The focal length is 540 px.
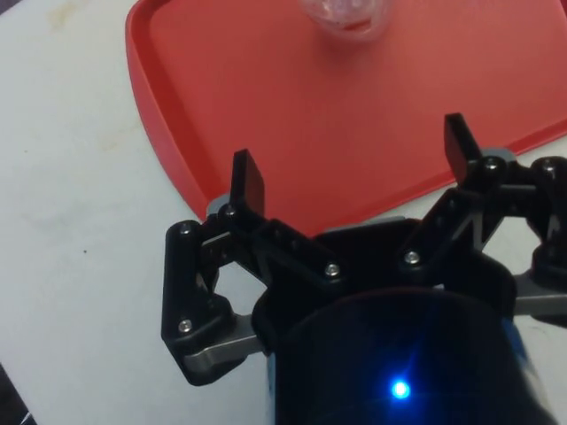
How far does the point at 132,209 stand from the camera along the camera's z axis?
537 mm

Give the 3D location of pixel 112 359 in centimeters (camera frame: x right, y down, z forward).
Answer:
(-18.4, 14.6, 57.9)

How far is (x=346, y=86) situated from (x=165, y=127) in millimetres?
165

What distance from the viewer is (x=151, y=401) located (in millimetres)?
583

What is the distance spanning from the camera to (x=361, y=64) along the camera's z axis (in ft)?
1.53

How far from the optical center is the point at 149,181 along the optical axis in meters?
0.53

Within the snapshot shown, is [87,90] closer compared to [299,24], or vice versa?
[299,24]

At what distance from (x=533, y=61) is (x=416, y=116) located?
10.0cm

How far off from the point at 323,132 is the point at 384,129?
0.05 meters

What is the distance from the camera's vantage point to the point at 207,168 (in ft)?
1.65

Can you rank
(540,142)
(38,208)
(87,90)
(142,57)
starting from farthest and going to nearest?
(38,208) → (87,90) → (142,57) → (540,142)

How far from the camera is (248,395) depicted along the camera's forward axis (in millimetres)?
561

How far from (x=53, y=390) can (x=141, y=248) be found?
0.663ft

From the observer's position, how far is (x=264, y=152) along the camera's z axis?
0.50 metres

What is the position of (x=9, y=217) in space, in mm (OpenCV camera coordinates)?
(-285, -5, 561)

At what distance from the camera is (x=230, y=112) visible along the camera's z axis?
497 millimetres

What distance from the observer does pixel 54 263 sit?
1.853 feet

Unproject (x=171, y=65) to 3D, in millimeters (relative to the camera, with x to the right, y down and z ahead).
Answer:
(-104, -144, 496)

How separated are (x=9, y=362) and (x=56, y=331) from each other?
0.243 feet

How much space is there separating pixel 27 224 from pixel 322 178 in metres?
0.31

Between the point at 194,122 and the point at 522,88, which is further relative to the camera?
the point at 194,122

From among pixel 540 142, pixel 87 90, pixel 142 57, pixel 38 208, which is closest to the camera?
pixel 540 142

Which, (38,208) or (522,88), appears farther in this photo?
(38,208)
